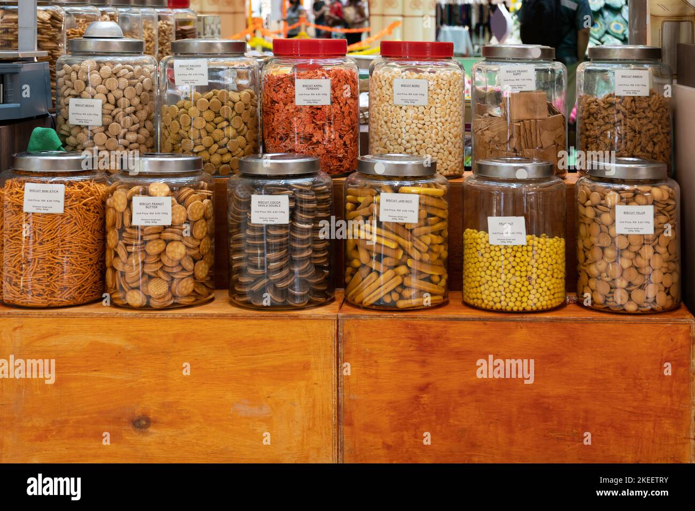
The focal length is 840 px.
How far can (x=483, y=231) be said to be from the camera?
167 cm

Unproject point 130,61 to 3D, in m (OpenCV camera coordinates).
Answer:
(-0.48, -0.43, 1.85)

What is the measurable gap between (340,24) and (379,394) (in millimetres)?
2934

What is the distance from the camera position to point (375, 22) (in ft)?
13.9

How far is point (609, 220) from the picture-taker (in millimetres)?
1634

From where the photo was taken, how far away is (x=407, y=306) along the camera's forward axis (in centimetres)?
168

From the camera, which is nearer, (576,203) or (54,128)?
(576,203)

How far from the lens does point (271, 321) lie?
166cm

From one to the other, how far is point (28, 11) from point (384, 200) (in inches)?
37.8

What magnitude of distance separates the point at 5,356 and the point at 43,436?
0.58ft

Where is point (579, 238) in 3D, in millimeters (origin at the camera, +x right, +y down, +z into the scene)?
(472, -34, 1713)

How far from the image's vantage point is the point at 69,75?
1.84 meters

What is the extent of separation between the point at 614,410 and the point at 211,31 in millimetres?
2122

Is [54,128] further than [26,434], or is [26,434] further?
[54,128]

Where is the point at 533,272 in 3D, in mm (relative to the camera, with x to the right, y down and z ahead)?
(365, 33, 1649)

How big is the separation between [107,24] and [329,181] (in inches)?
24.8

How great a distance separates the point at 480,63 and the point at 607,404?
0.80 meters

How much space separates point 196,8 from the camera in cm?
434

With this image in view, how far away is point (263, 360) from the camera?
5.47ft

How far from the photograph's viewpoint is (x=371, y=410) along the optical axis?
1667 millimetres
